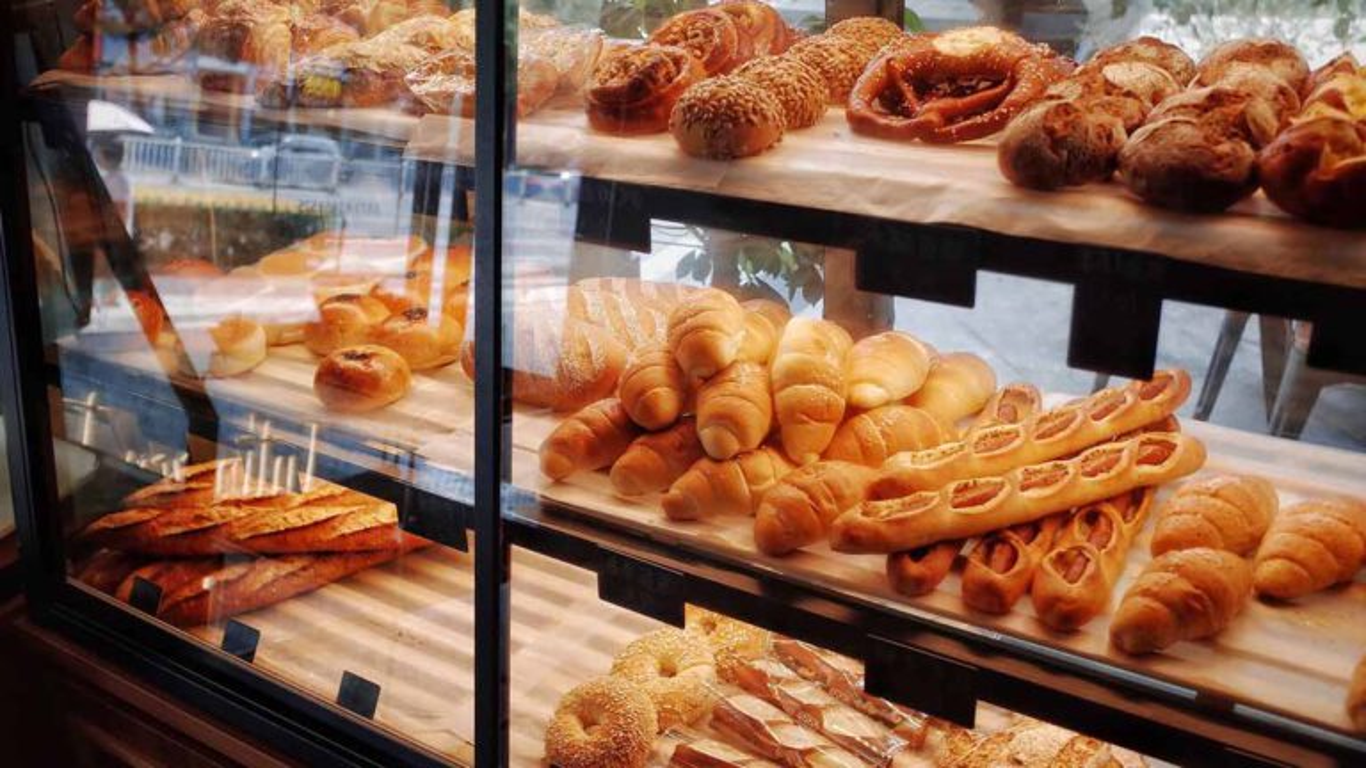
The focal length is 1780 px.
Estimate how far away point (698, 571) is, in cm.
157.0
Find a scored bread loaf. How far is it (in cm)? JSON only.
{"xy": [810, 386], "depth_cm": 162.1}
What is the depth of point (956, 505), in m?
1.504
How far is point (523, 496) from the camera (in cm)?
168.9
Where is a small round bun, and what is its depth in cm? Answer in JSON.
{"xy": [1059, 146], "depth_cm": 137.1}
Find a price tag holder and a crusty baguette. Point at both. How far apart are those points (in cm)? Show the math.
Price tag holder: at (922, 680), depth ≈ 145.9 cm
Crusty baguette: at (1012, 493), depth ≈ 150.2 cm
Offset across the image ≈ 17.2 cm
Depth offset = 150.2 - 145.9 = 4.3 cm
Distance = √(offset across the image² + depth offset²) = √(17.2² + 4.3²) = 17.7 cm
